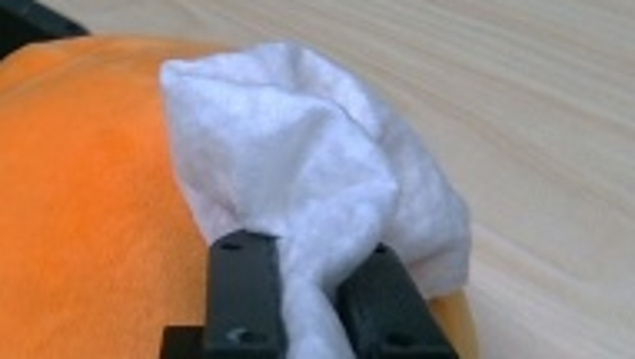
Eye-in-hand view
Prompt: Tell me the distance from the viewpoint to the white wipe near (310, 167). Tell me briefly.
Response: Looks like 106 mm.

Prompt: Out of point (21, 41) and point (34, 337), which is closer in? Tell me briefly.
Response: It's point (34, 337).

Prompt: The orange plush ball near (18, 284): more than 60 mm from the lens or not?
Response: yes

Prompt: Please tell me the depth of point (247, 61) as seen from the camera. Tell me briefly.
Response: Looks like 132 mm.

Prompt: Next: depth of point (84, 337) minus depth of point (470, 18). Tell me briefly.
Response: Around -201 mm, I think.

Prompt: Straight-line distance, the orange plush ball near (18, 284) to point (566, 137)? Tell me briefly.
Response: That's roughly 187 mm.

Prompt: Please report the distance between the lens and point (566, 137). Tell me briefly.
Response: Depth: 239 mm.

